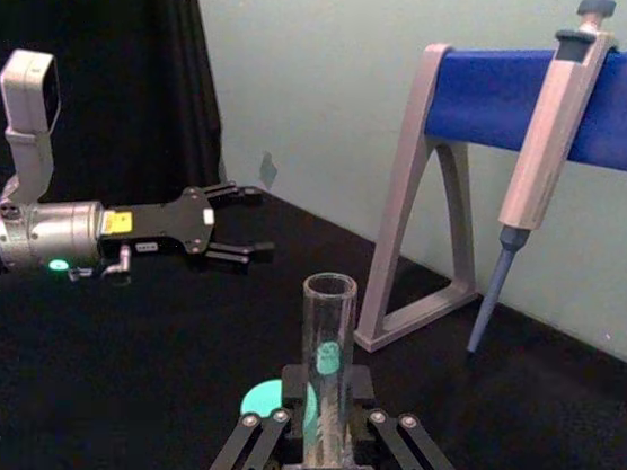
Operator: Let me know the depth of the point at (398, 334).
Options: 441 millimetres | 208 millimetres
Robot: 441 millimetres
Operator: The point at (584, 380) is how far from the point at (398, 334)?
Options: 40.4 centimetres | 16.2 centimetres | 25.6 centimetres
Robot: 16.2 centimetres
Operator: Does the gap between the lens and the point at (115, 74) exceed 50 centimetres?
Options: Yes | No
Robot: Yes
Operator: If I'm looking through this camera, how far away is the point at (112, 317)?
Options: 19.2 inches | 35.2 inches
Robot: 19.2 inches
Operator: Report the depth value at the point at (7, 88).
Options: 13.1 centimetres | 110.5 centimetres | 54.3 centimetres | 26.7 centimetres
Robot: 26.7 centimetres
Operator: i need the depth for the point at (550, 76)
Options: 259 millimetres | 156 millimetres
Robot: 259 millimetres
